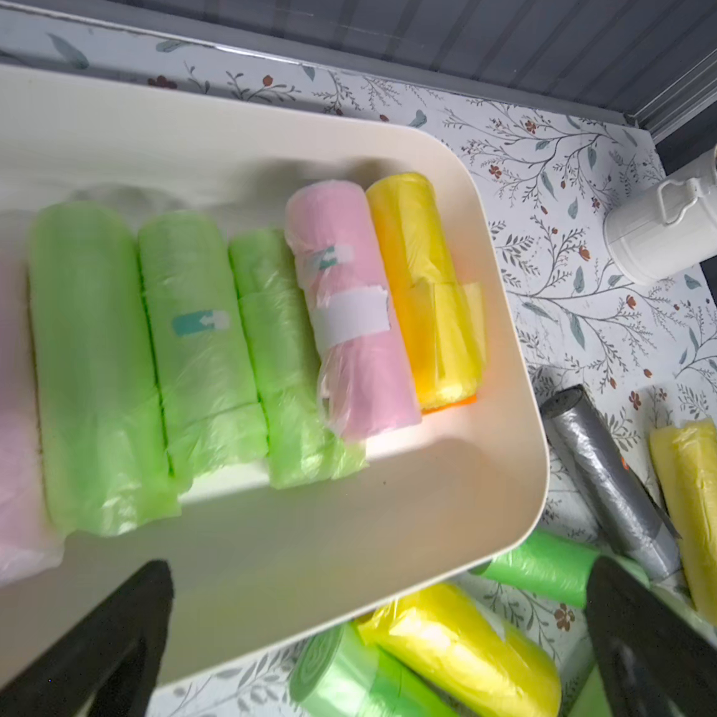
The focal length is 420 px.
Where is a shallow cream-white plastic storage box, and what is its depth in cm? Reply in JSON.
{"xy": [360, 527], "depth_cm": 25.6}
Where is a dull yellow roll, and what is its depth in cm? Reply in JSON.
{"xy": [705, 527], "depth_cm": 35.4}
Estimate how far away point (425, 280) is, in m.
0.241
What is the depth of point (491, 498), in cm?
26.6
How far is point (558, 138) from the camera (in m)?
0.480
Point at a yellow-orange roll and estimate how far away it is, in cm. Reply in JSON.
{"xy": [424, 280], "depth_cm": 24.0}
